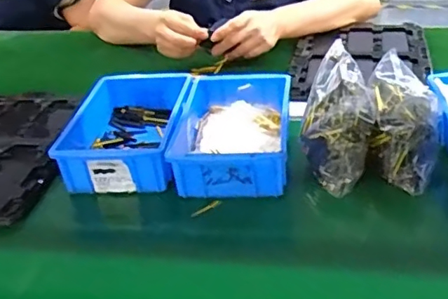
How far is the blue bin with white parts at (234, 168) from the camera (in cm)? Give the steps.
Endpoints: (164, 152), (287, 152)
Physical size ~ 15.6 cm
Size in pixels = 287 - 164 = 123 px
Focal length ~ 550 px
Distance from the camera = focal length * physical size / size in pixels = 550 * 15.6 / 123 = 69.8 cm
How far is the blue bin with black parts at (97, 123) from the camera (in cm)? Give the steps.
Endpoints: (68, 191), (191, 77)
Physical size ~ 22.3 cm
Size in pixels = sqrt((191 - 68)**2 + (191 - 77)**2) = 168 px
Distance from the camera = focal length * physical size / size in pixels = 550 * 22.3 / 168 = 73.0 cm
